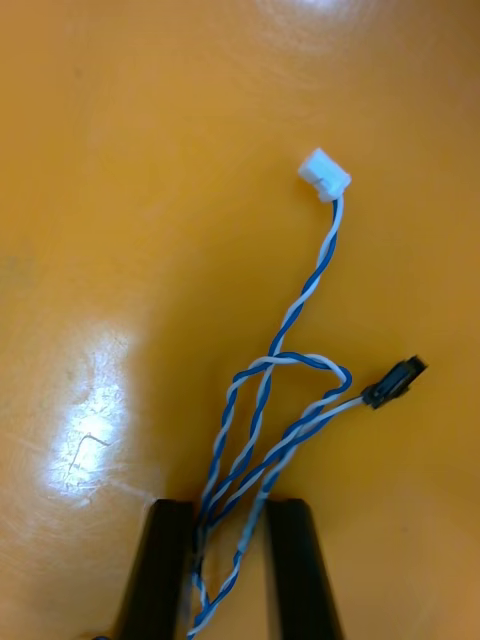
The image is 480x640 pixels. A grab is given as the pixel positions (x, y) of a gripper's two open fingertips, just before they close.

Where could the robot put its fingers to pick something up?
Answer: [[345, 322], [426, 419]]

